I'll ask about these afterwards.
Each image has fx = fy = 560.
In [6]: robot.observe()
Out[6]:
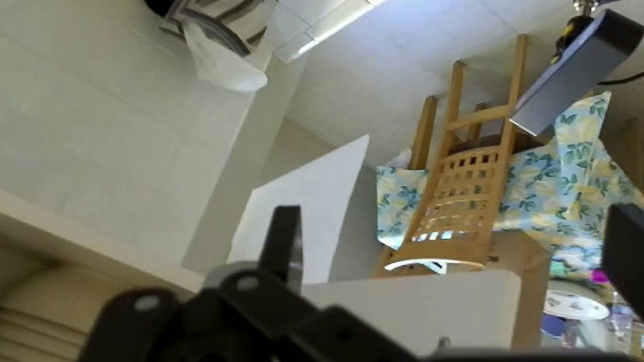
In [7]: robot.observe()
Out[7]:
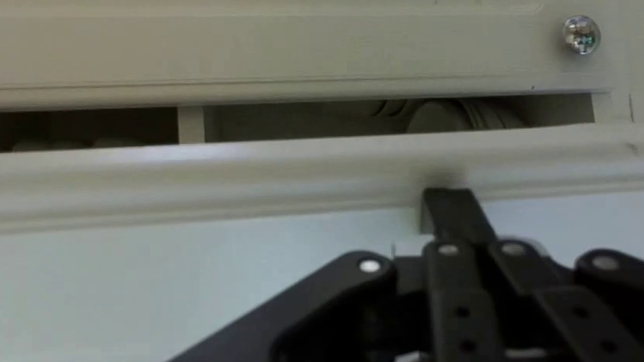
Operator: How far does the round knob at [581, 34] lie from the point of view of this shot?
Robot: 418 millimeters.
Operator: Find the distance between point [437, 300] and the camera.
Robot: 102 millimeters.
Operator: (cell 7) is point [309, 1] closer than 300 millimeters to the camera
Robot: No.
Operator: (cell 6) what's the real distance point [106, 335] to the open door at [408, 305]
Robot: 283 millimeters.
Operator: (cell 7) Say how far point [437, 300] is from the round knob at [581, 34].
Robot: 387 millimeters.
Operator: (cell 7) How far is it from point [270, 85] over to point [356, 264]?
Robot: 293 millimeters.
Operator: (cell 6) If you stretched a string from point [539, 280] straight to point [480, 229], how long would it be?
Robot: 358 millimeters.
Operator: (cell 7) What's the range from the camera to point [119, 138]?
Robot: 451 millimeters.
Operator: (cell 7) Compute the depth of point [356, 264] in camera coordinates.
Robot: 119 millimeters.
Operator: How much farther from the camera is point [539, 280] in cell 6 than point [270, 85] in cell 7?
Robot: 1627 millimeters.
